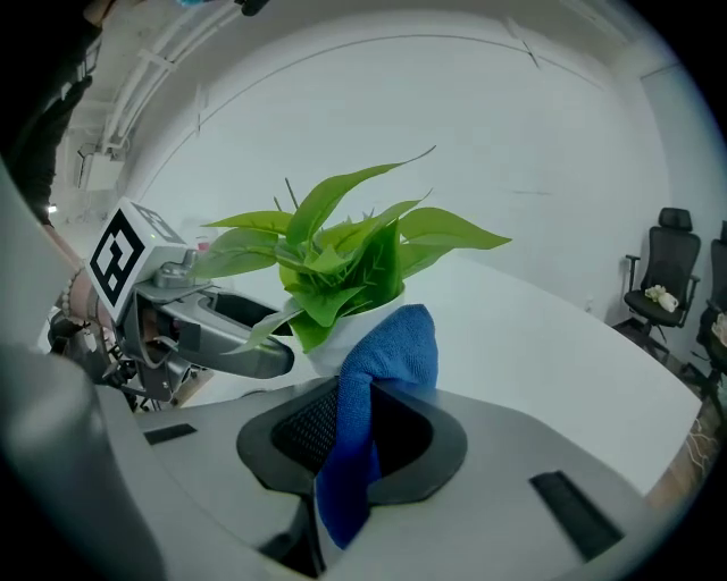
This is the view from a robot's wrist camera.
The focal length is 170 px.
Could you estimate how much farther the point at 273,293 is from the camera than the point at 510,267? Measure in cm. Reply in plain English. The point at 273,293 sits 26.8 cm further back.
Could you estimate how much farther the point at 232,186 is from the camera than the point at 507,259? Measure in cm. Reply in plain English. The point at 232,186 sits 11.0 cm further back.
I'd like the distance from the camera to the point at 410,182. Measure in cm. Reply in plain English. Its depth is about 68.1 cm.
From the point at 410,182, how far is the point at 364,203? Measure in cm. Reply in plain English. They're about 23.4 cm apart.
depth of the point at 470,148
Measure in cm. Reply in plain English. 57.0 cm.
